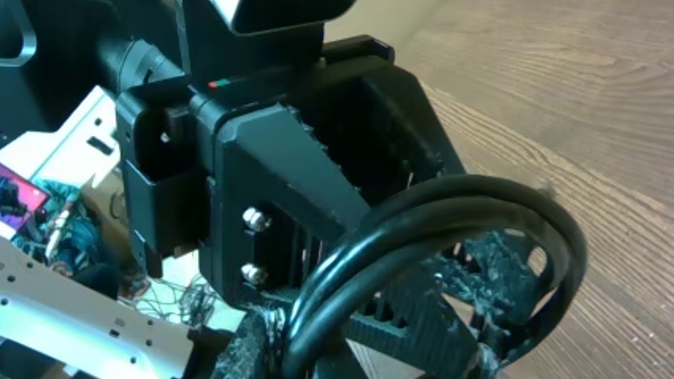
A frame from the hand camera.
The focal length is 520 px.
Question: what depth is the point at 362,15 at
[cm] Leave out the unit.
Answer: 95

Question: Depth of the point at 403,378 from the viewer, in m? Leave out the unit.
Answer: 0.50

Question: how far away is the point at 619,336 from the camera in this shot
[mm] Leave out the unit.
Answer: 389

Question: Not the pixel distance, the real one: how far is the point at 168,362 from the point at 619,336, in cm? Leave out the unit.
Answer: 35

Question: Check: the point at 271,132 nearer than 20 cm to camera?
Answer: yes

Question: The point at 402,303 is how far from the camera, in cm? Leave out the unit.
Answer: 12

